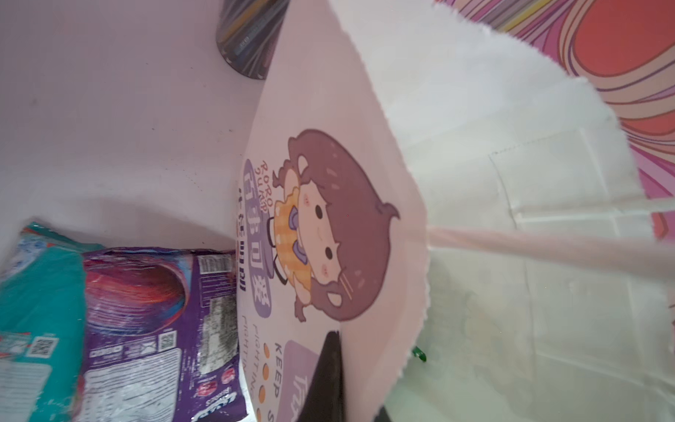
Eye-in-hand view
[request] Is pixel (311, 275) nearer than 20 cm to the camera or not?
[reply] yes
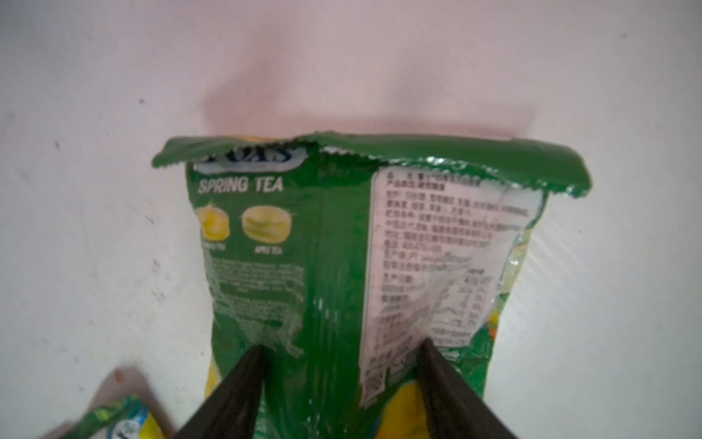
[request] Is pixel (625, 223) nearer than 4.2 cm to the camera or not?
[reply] no
